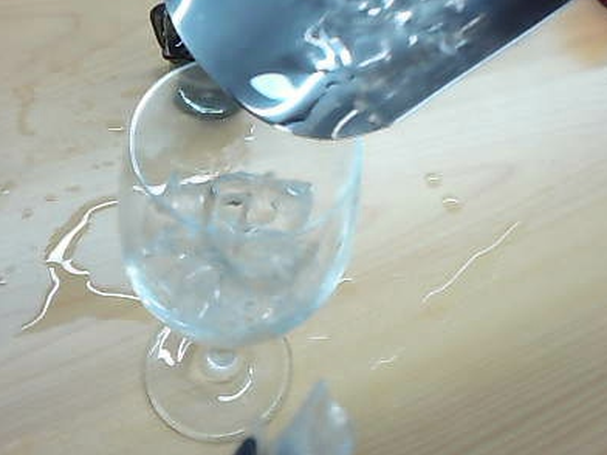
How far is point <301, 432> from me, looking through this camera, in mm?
360 millimetres

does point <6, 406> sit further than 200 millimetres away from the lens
yes

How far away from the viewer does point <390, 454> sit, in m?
0.360 metres

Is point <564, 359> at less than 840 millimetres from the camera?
yes

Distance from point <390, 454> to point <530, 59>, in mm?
311 millimetres

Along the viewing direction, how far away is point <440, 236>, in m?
0.428 metres

